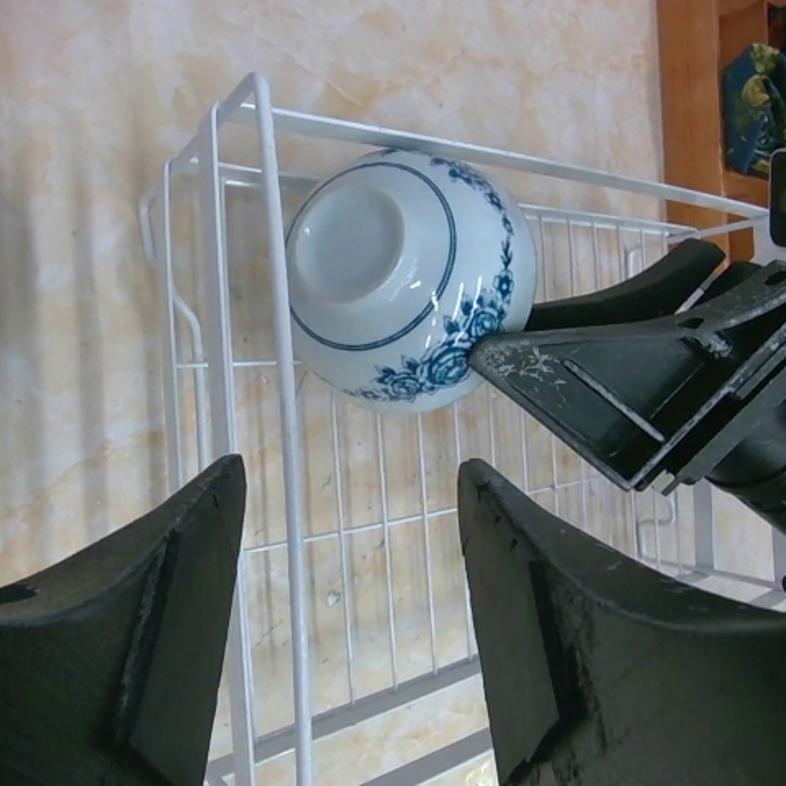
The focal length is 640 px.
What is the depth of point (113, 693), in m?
0.070
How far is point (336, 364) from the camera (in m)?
0.251
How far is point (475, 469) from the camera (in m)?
0.137
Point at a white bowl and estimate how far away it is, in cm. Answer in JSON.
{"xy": [411, 257], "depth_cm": 22.8}
